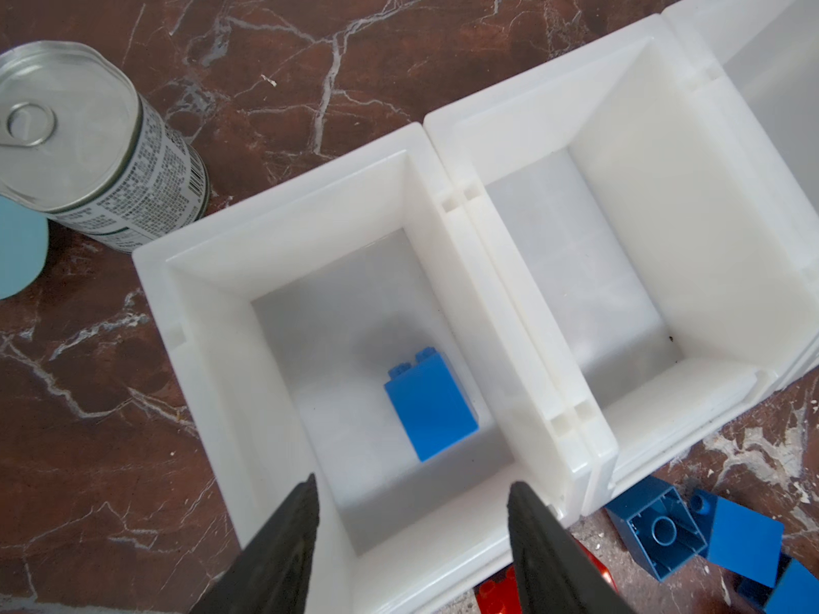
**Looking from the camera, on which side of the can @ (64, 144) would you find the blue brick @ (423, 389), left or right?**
right

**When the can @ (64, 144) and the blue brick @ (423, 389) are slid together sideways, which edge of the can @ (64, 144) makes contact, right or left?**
right

